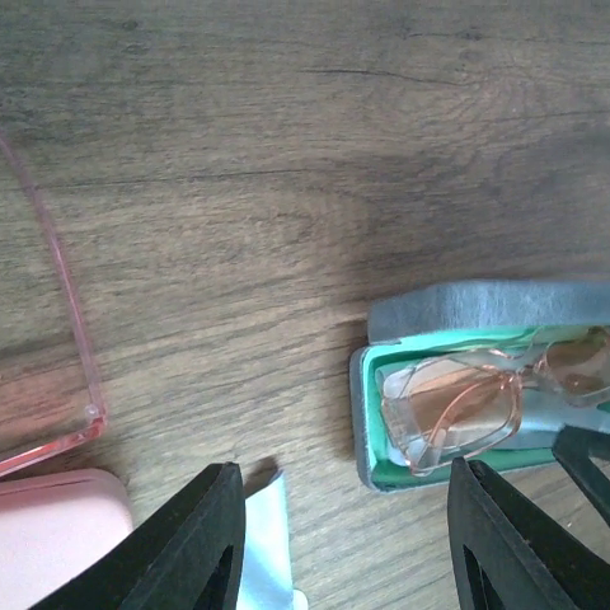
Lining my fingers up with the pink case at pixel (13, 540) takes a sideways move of 11.1 cm left.
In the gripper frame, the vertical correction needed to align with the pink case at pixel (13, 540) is 6.8 cm down.
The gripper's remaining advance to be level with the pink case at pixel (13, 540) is 4.5 cm.
